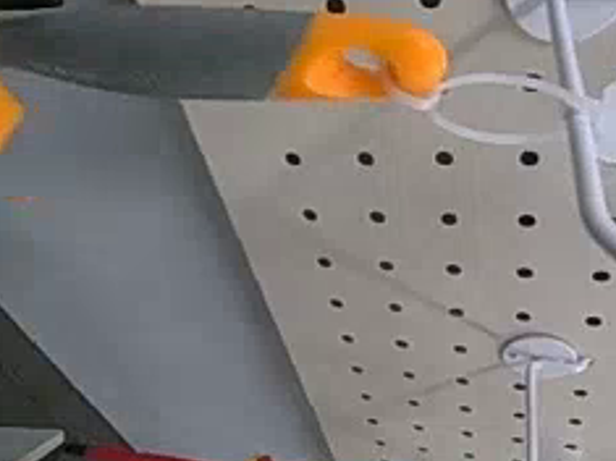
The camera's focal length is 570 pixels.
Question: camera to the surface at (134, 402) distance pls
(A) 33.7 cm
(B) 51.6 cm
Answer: B

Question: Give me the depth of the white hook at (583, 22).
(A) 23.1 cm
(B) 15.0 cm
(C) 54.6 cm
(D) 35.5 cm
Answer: B

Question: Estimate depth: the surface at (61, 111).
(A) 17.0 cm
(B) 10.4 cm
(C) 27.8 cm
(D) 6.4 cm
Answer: C

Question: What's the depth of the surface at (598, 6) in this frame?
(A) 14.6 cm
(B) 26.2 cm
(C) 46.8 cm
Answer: A

